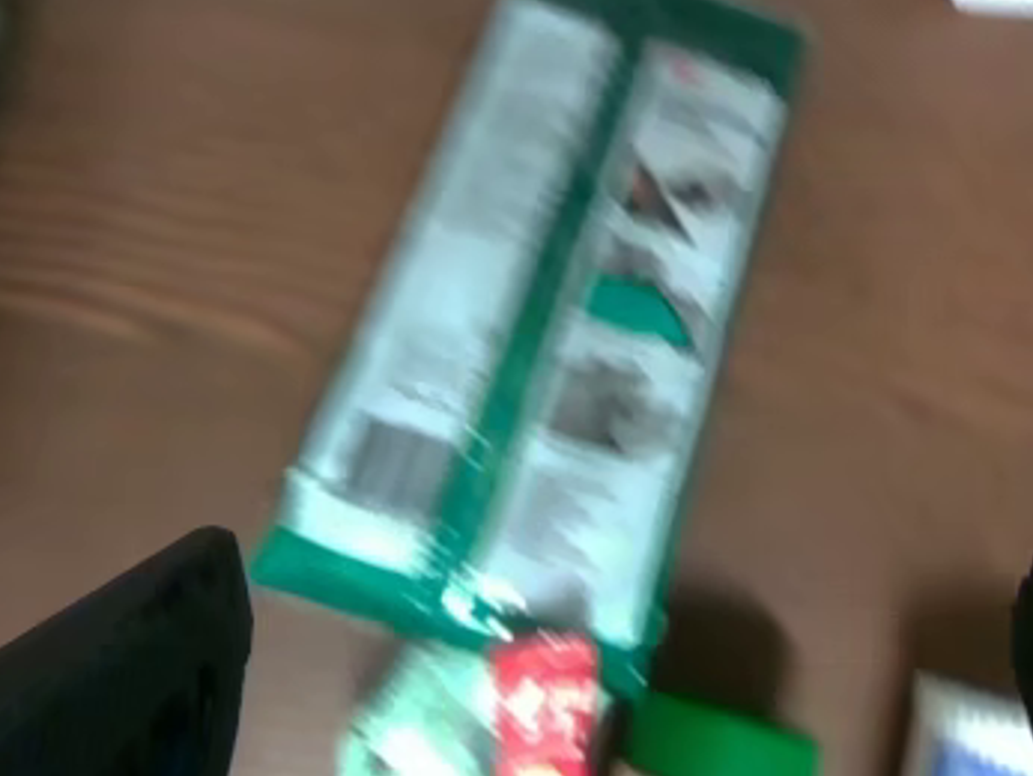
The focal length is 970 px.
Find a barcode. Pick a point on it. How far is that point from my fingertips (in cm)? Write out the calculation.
Where the fingertips would meet: at (629, 594), depth ≈ 9.5 cm
Barcode: at (404, 458), depth ≈ 34.8 cm
Forward = object depth - fingertip depth = 34.8 - 9.5 = 25.3 cm
Right of the fingertips ≈ -8.3 cm
Down from the fingertips ≈ 4.1 cm
Distance = sqrt(forward^2 + right^2 + down^2) = sqrt(25.3^2 + (-8.3)^2 + 4.1^2) = 26.9 cm
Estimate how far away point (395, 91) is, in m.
0.423
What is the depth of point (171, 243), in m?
0.392
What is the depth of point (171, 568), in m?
0.082
